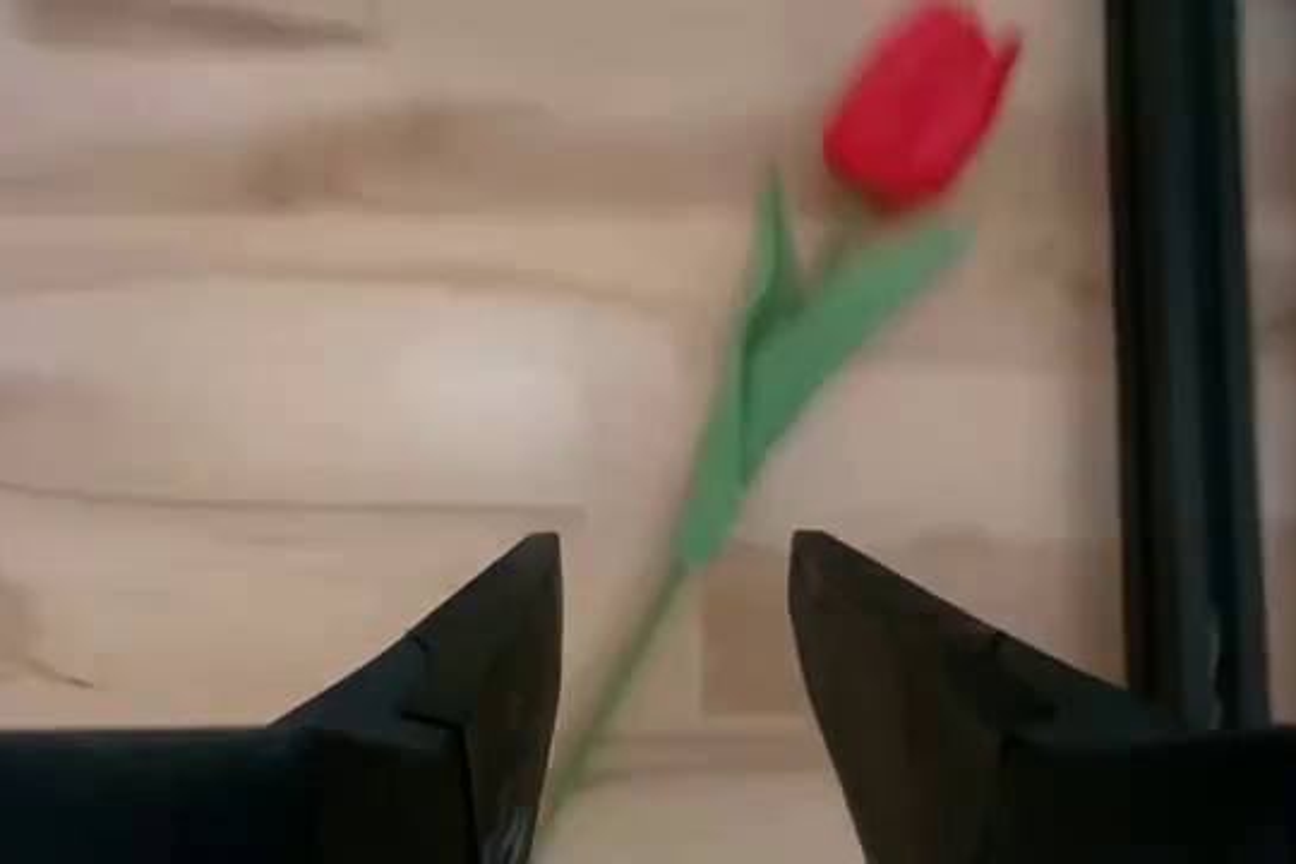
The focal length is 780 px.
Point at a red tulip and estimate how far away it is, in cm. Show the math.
Pixel: (910, 123)
Opposite edges: (865, 68), (979, 140)
Apparent span = √((979 − 865)² + (140 − 68)²) = 135 px
Real span ≈ 3.3 cm
Depth = focal length × real span ÷ apparent span = 780 × 3.3 ÷ 135 = 19.1 cm
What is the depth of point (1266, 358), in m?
0.187
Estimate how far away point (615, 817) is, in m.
0.196
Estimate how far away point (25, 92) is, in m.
0.226
